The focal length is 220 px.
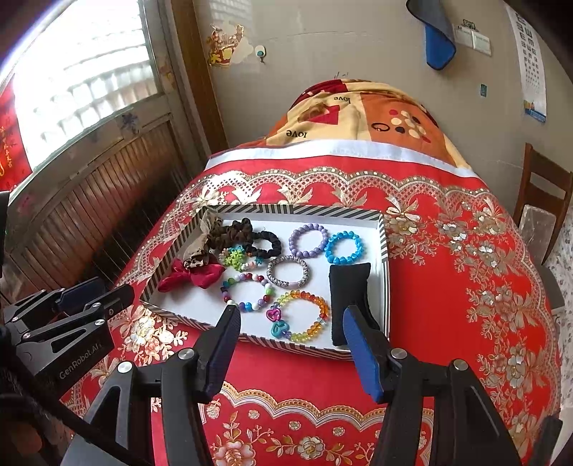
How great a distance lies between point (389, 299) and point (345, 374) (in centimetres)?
9.5

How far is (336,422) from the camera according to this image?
173 mm

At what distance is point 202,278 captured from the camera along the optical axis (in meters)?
0.283

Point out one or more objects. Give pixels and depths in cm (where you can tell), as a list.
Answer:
- black cushion (349, 298): 23.6 cm
- striped-rim white tray (294, 209): 36.8 cm
- wooden chair (544, 194)
- red floral cloth (466, 287): 24.7 cm

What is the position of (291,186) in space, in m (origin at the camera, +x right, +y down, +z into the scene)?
(0.006, -0.139, 0.437)

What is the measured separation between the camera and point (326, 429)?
0.170 meters

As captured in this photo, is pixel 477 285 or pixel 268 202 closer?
pixel 477 285

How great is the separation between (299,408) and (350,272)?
168 millimetres

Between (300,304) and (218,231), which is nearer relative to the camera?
(300,304)

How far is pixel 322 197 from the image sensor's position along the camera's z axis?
0.419m

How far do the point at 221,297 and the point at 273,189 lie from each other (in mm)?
253

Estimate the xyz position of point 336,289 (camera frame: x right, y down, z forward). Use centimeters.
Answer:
(5.7, 4.0, 25.3)

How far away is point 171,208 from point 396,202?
0.521 meters

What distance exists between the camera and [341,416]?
0.177 m

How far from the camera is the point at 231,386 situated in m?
0.214

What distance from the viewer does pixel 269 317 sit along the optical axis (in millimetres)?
266

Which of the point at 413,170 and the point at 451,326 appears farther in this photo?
the point at 413,170

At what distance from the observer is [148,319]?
0.288 meters
